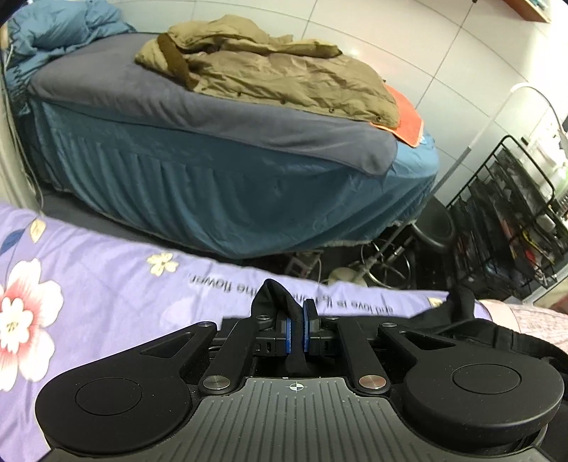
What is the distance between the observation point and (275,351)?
100 mm

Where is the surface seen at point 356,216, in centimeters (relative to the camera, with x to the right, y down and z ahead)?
(16.5, -6.3, 68.4)

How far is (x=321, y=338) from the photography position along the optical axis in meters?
0.099

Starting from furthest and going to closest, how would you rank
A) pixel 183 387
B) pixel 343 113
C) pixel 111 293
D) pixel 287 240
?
pixel 287 240 → pixel 343 113 → pixel 111 293 → pixel 183 387

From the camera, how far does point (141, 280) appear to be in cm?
23.2

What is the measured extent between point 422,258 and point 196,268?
113.7 centimetres

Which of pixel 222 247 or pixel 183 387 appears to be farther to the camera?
pixel 222 247

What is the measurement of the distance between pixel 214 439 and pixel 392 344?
0.065 meters

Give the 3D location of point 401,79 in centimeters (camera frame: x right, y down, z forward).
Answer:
(46.9, -70.3, 93.4)

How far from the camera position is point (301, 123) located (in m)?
0.516

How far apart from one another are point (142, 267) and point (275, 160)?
399mm

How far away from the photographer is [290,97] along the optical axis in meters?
0.515

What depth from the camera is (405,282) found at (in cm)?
110.1

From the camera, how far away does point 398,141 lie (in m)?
0.553

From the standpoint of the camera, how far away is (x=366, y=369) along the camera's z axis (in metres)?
0.066

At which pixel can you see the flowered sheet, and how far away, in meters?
[106,284], 0.212 meters

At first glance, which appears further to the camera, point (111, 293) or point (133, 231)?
point (133, 231)

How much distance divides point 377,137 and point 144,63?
2.308ft
